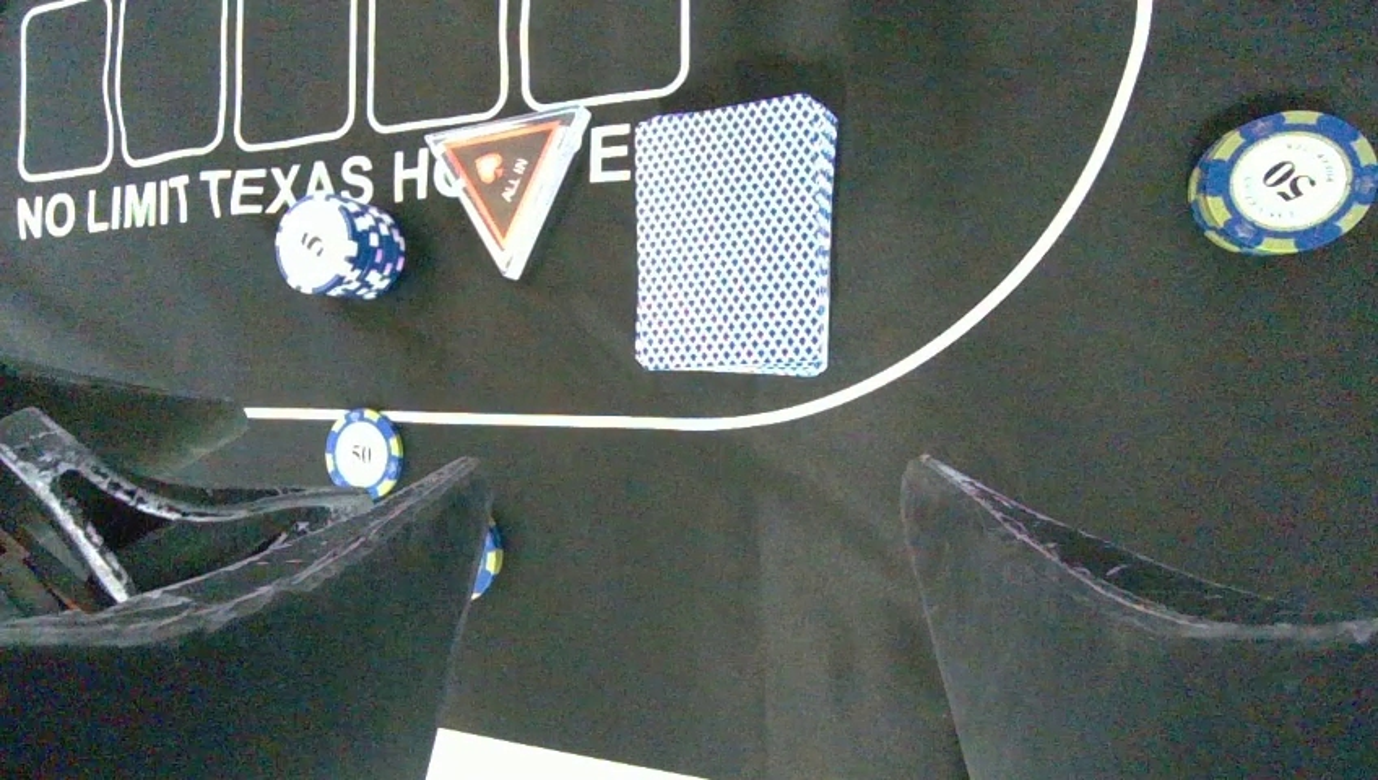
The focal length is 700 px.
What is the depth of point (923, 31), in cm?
23.7
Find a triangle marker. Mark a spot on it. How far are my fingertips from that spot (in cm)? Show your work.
Where the fingertips would meet: pixel (691, 475), depth ≈ 14.9 cm
Triangle marker: pixel (509, 155), depth ≈ 27.6 cm
Forward = object depth − fingertip depth = 27.6 − 14.9 = 12.7 cm
Right of the fingertips ≈ -7.3 cm
Down from the fingertips ≈ -11.1 cm
Total distance = √(forward² + right² + down²) = √(12.7² + (-7.3)² + (-11.1)²) = 18.4 cm
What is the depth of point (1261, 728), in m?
0.06
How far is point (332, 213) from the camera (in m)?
0.28
